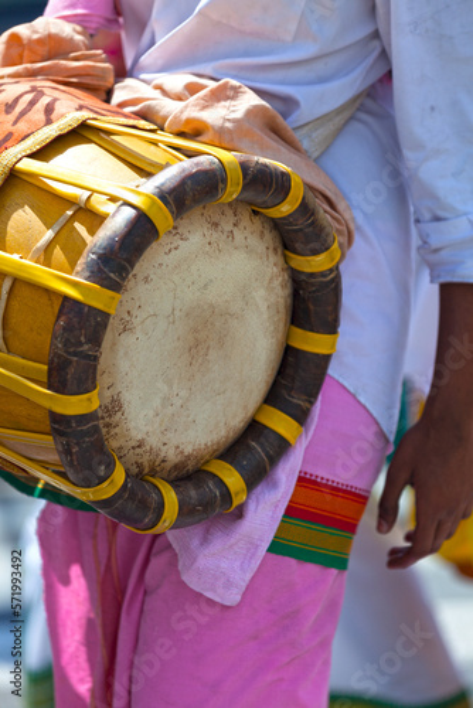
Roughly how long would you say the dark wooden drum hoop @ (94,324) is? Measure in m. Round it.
Looks like 0.29m.
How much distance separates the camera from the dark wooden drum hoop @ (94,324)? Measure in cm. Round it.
Maybe 91cm.
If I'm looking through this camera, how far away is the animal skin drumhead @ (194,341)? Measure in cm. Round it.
It's roughly 102cm from the lens.
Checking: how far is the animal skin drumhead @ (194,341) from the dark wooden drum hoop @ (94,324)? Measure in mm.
It's about 126mm.
